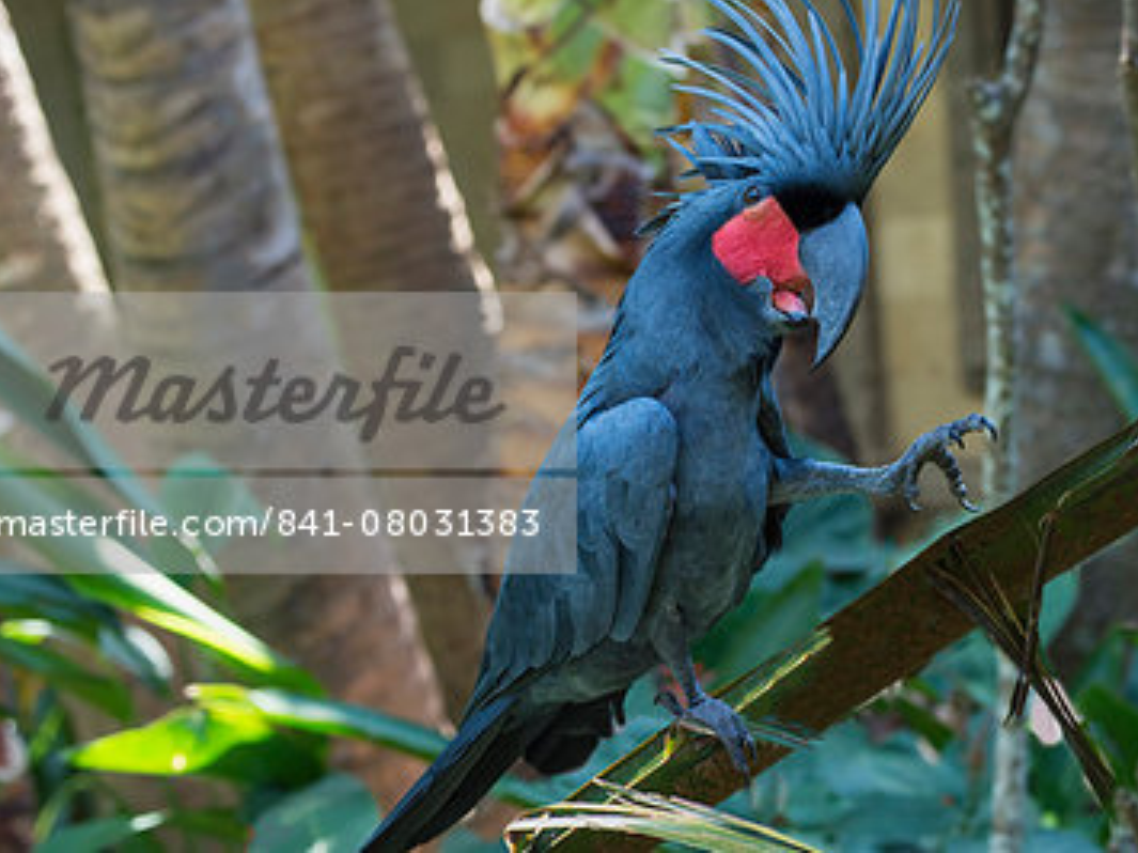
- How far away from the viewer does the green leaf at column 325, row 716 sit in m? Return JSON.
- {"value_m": 1.90}
